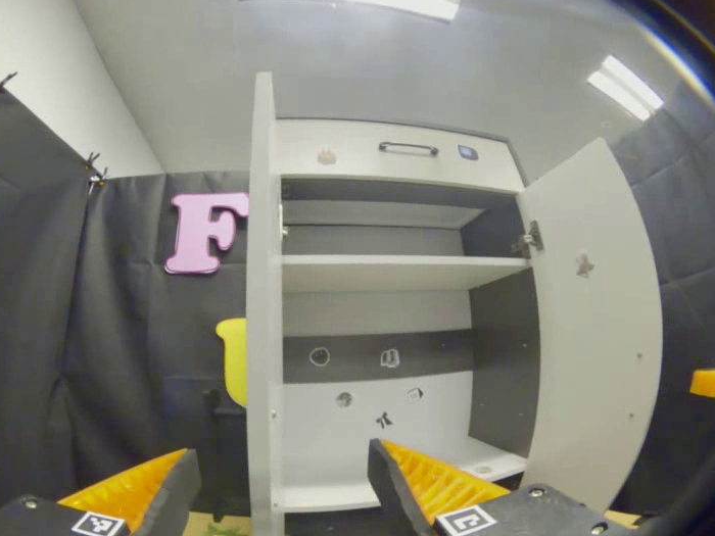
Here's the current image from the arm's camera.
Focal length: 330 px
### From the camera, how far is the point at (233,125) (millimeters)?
2134 millimeters

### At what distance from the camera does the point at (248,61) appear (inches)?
60.1 inches

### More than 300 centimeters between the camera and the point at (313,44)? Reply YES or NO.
NO

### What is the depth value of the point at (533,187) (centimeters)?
54.7 centimeters

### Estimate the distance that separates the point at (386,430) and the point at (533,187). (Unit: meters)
0.629 meters

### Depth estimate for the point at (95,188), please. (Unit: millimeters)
898 millimeters

